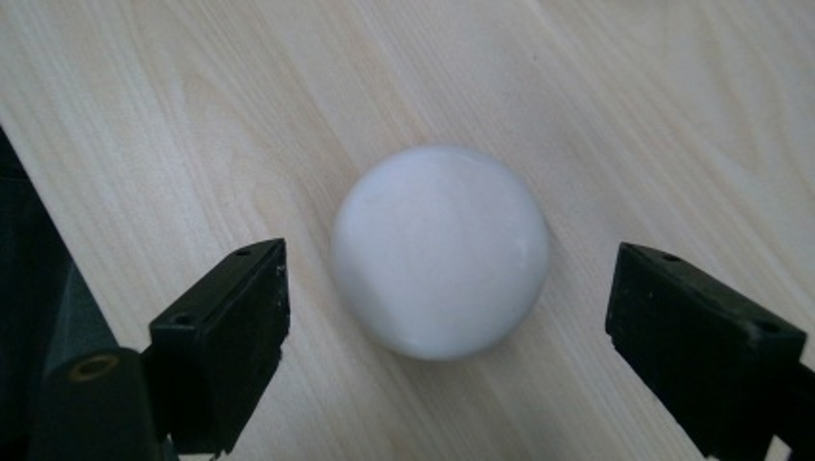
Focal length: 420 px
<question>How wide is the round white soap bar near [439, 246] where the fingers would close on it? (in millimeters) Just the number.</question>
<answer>62</answer>
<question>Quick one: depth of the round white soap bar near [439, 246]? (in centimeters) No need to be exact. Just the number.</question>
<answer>12</answer>
